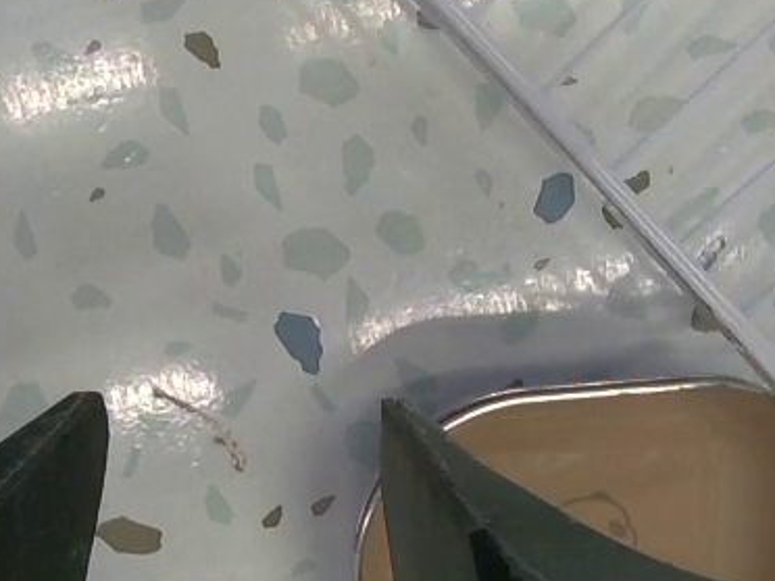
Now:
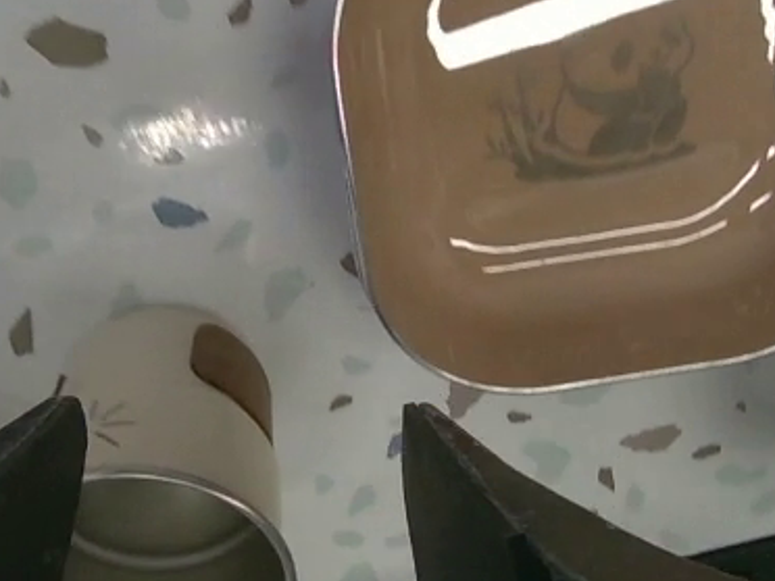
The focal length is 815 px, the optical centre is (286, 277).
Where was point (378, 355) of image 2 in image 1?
out of view
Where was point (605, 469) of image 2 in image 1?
out of view
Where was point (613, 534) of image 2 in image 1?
on the gripper
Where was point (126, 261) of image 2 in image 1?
out of view
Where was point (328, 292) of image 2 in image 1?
out of view
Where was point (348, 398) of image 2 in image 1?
out of view
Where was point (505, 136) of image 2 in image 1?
out of view
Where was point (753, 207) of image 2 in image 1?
out of view
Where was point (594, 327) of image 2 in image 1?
out of view
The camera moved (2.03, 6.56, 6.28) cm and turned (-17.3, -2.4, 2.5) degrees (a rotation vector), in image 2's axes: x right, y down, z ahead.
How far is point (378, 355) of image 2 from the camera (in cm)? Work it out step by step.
In image 1: out of view, so can't triangulate
Estimated depth: about 26.6 cm
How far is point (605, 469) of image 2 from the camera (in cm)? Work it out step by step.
In image 1: out of view, so can't triangulate
Estimated depth: about 29.3 cm
